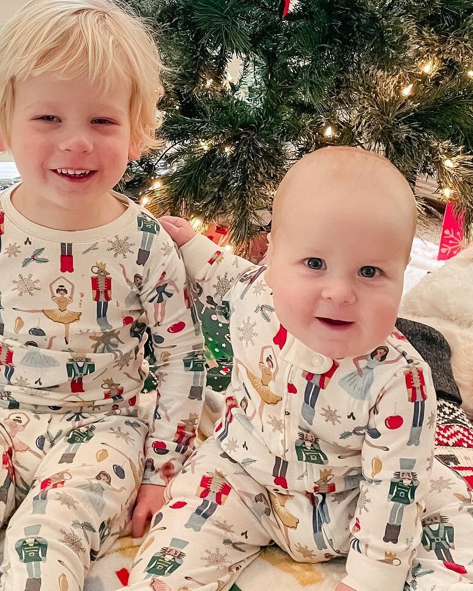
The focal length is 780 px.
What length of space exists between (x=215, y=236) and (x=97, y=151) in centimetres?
69

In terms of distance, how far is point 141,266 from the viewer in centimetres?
100

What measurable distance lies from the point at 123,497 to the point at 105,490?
1.4 inches

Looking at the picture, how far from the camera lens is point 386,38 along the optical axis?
137 centimetres

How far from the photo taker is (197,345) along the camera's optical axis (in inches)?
40.8

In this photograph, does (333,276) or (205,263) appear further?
(205,263)

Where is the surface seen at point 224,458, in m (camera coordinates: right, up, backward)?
(-0.02, -0.20, -0.97)

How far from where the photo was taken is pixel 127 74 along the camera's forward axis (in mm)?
916

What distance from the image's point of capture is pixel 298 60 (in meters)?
1.42

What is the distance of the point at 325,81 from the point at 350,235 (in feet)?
2.25

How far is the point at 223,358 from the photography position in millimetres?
1299

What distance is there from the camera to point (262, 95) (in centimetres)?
144

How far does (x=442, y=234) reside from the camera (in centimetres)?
224

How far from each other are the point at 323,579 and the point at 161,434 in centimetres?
26

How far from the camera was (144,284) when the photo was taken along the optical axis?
1009 millimetres

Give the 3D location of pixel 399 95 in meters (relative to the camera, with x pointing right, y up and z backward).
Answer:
(0.30, 0.37, -1.45)

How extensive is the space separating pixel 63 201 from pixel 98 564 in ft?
1.40

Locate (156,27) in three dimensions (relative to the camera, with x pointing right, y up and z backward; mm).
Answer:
(-139, 467, -1329)

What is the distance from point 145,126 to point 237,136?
41cm

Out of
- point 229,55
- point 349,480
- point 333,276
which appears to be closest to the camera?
point 333,276

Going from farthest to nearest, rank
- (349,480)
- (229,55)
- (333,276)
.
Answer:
1. (229,55)
2. (349,480)
3. (333,276)

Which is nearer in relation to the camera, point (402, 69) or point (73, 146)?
point (73, 146)
